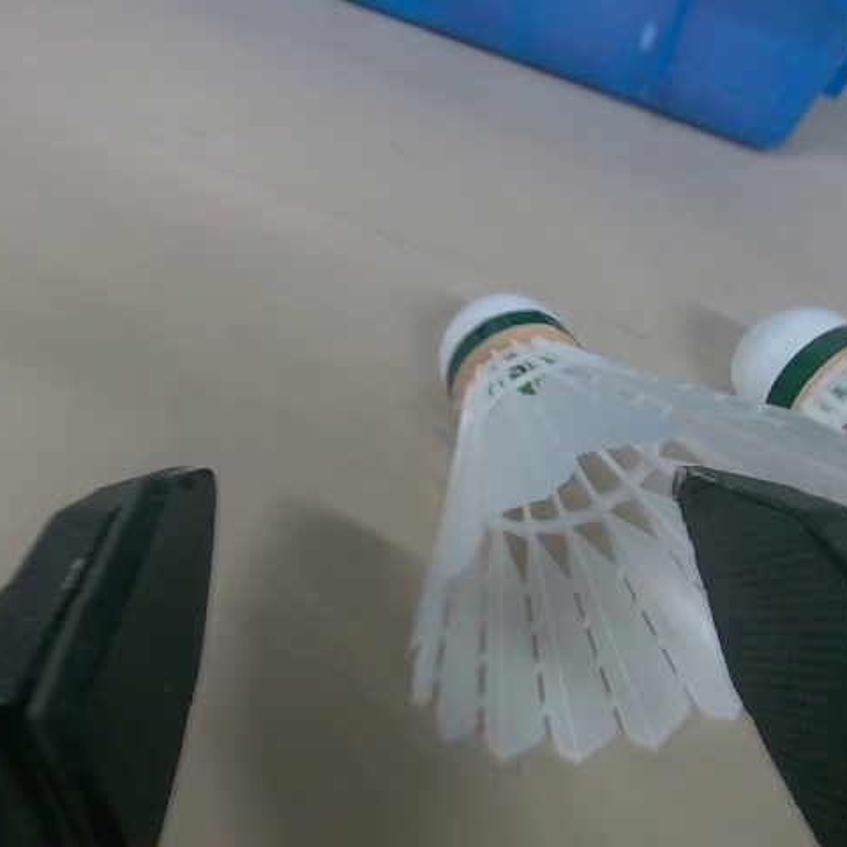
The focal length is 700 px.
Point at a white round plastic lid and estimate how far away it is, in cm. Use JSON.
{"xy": [770, 344], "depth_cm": 15.2}
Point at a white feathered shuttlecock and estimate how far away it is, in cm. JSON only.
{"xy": [817, 362], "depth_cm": 14.3}
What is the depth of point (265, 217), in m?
0.179
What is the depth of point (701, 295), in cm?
18.3
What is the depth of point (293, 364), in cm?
14.5
